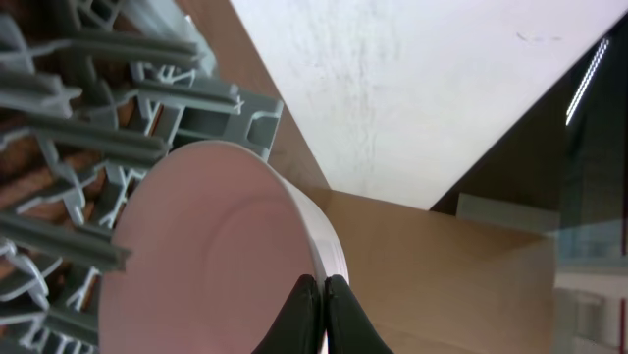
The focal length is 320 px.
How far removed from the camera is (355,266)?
1.10 metres

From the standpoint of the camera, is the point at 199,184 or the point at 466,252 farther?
the point at 466,252

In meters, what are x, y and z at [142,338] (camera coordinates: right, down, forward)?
(-0.082, 0.075, 0.148)

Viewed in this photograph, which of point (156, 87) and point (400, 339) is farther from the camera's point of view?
point (400, 339)

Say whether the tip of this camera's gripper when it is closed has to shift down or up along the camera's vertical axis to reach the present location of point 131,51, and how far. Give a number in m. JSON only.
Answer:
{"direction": "up", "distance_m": 0.102}

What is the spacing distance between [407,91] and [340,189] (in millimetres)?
738

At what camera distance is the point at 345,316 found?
6.7 cm

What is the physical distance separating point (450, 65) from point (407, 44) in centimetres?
5.8

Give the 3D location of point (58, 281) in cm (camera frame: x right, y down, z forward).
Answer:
(-16.7, 6.7, 20.4)

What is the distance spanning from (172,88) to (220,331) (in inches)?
6.32

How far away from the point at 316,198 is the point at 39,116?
818 mm

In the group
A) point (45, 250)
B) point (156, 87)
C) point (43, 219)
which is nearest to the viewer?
point (45, 250)

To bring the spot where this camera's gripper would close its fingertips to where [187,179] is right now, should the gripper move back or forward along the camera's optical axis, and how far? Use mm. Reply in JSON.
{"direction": "forward", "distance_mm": 56}

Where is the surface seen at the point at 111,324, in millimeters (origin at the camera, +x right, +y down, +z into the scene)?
(-94, 67, 145)

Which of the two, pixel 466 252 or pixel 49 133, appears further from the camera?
pixel 466 252

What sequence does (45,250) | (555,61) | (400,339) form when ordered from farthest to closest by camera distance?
1. (400,339)
2. (555,61)
3. (45,250)

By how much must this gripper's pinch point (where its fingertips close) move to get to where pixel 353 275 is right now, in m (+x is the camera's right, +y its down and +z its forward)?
(0.128, 0.302, 0.999)

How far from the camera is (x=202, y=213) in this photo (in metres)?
0.16

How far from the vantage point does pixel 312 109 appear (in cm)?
56.5

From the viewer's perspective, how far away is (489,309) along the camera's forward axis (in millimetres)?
1003

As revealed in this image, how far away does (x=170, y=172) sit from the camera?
0.15 metres

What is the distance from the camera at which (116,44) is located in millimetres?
173

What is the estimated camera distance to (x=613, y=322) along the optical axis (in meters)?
2.26

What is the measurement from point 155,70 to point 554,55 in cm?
36.3

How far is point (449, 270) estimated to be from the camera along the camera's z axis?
3.451ft

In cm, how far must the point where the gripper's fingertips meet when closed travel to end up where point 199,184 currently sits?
8.5

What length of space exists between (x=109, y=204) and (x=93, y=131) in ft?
0.28
